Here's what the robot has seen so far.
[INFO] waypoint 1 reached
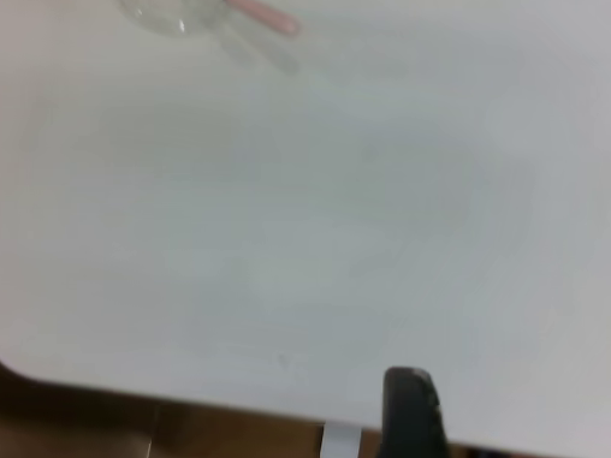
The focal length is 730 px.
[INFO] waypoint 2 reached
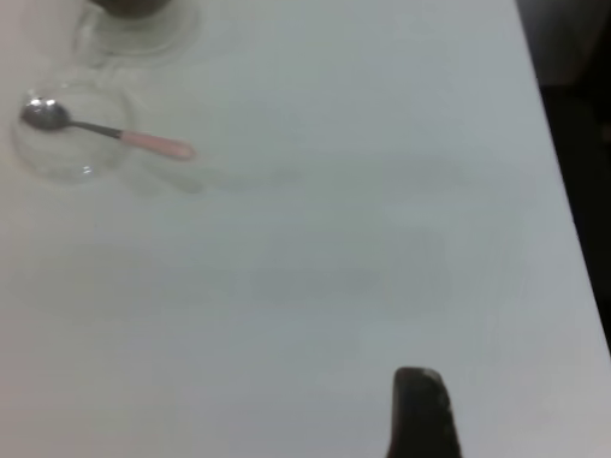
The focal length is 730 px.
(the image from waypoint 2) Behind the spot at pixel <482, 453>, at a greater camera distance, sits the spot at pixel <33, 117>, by 3 inches.
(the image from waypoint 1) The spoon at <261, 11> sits 20 inches from the camera.
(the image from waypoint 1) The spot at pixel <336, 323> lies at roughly 17 inches from the camera.
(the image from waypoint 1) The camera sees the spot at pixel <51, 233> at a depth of 17 inches.
